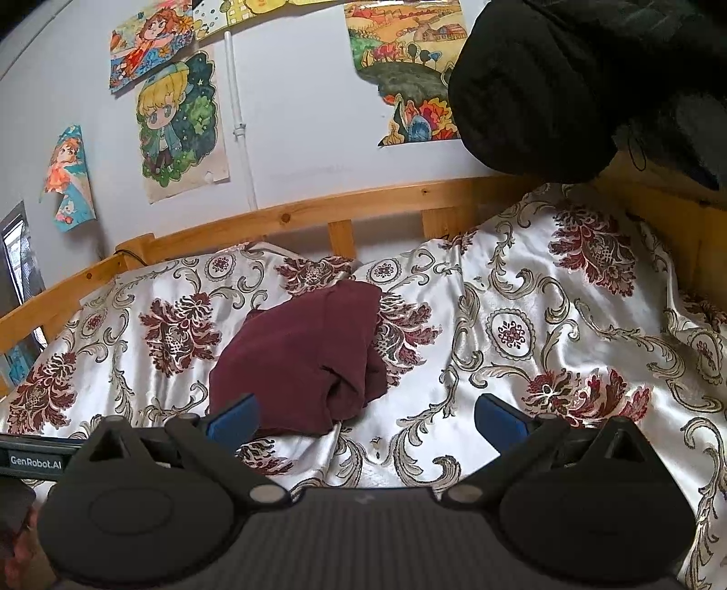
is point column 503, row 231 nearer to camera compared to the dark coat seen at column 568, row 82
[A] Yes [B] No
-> [B]
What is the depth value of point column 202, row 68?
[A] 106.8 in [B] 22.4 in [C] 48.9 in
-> [B]
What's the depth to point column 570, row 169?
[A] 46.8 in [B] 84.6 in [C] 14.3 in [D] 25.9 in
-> [C]
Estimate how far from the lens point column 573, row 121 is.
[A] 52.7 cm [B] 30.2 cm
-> [B]
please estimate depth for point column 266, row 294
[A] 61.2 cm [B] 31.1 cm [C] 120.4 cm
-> [A]
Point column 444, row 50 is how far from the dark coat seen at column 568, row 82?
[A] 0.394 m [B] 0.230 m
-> [A]
